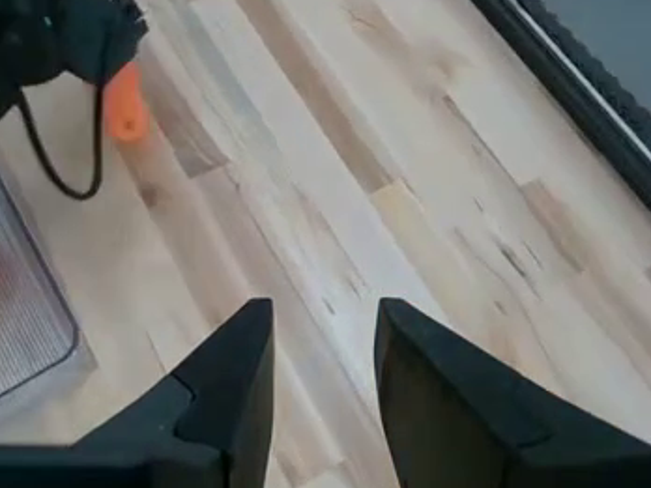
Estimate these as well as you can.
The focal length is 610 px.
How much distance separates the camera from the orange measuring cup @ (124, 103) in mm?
about 522 millimeters
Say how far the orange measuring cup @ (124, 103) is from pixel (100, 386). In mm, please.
about 244 millimeters
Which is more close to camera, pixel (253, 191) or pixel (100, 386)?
pixel (100, 386)
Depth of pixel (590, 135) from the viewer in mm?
about 598 millimeters
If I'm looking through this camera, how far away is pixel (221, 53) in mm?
about 581 millimeters
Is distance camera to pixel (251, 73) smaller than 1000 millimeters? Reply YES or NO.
YES
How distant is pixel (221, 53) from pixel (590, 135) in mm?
about 363 millimeters
